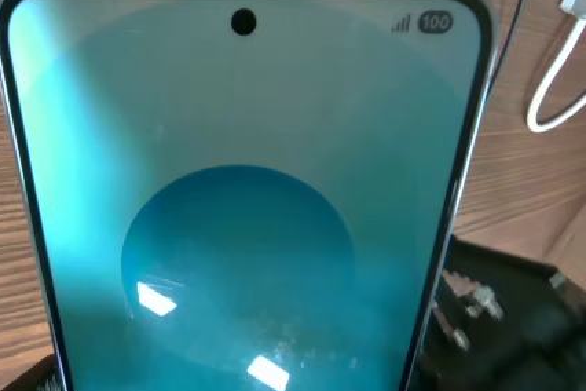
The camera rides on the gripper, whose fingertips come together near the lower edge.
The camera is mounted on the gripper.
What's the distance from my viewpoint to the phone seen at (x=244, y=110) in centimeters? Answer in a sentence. From the viewpoint of this photo, the phone seen at (x=244, y=110) is 7.1 centimetres away.
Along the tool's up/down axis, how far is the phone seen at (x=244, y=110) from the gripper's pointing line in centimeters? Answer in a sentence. In the gripper frame, the vertical correction needed to align with the phone seen at (x=244, y=110) is 5.6 centimetres up.
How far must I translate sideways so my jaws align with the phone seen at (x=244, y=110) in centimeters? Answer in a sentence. Laterally, the phone seen at (x=244, y=110) lies away from the gripper tips by 0.2 centimetres right.
